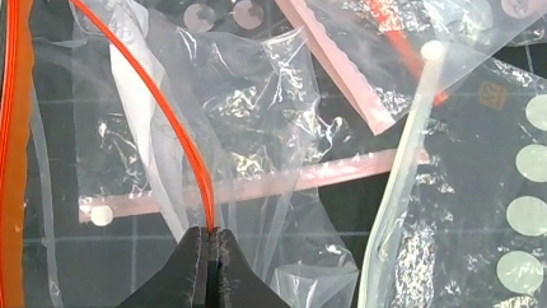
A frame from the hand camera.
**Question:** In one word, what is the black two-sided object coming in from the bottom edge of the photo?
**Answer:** Gripper

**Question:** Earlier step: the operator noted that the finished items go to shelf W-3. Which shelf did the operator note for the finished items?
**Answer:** Shelf W-3

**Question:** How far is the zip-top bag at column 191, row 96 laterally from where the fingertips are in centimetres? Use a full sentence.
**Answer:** The arm's lateral step to align the jaws with the zip-top bag at column 191, row 96 is 1.8 cm left.

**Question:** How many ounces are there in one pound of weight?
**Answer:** 16 ounces

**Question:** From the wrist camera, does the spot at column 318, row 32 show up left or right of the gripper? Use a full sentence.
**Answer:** From the hand's current position, the spot at column 318, row 32 is to the right.

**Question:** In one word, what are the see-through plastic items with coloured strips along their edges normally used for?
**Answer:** Storage

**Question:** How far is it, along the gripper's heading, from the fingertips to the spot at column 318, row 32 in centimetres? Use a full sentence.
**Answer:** The approach depth from the fingertips to the spot at column 318, row 32 is about 22.6 cm.

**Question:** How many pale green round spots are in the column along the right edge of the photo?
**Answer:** Four

